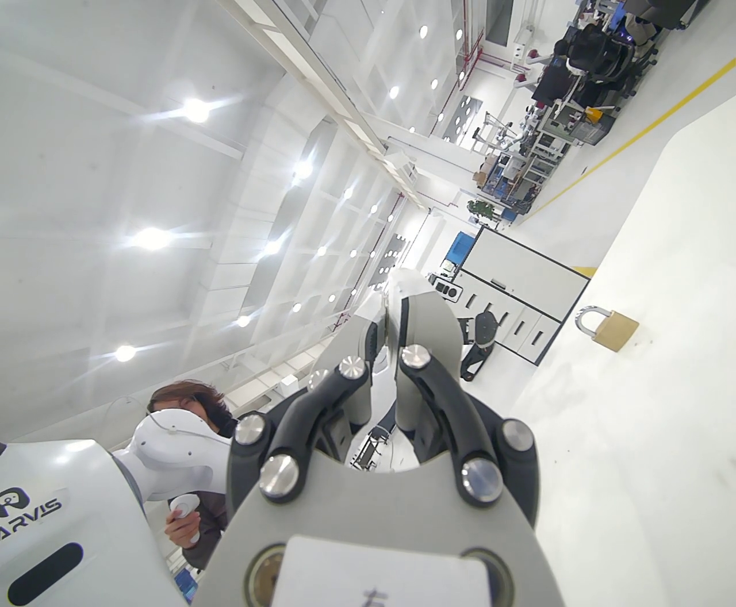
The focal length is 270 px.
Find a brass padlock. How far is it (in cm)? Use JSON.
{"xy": [617, 327], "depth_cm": 31.7}
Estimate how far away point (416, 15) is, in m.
4.684
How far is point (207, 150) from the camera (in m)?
3.267
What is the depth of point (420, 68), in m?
5.603
